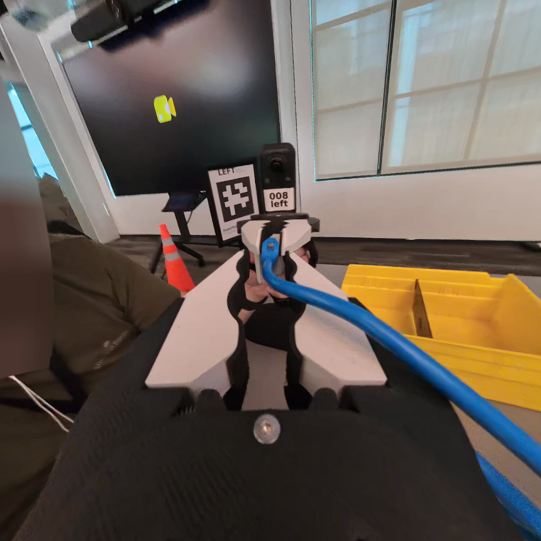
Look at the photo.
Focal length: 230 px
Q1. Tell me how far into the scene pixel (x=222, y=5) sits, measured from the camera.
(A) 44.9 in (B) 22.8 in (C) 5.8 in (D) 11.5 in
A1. (A) 44.9 in

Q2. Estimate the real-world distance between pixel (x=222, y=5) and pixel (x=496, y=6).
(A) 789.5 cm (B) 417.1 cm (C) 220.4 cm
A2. (C) 220.4 cm

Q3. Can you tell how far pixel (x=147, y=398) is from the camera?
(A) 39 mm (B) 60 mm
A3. (B) 60 mm

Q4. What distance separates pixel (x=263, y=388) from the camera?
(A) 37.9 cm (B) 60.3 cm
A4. (A) 37.9 cm

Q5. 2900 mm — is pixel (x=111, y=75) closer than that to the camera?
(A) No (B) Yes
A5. (B) Yes

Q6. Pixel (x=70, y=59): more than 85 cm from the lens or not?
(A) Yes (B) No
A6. (A) Yes

